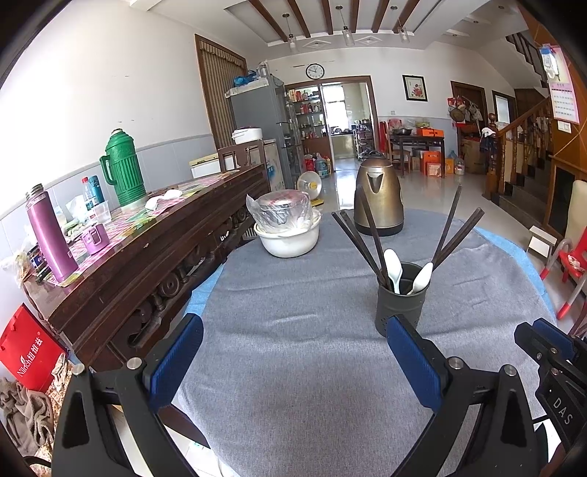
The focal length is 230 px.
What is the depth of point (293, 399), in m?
0.263
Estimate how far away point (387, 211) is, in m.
0.572
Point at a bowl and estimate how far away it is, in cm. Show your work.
Position in the image: (294, 246)
Edge pixels: (261, 242), (318, 234)
Size in the image = √((318 − 261)² + (242 − 234)²) = 58 px
Actual size ≈ 14.8 cm
Depth = focal length × actual size ÷ size in the image = 230 × 14.8 ÷ 58 = 58.7 cm
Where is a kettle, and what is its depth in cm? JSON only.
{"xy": [378, 178], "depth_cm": 54.1}
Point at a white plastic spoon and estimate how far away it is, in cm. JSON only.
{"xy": [422, 279], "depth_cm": 26.5}
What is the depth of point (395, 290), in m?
0.307
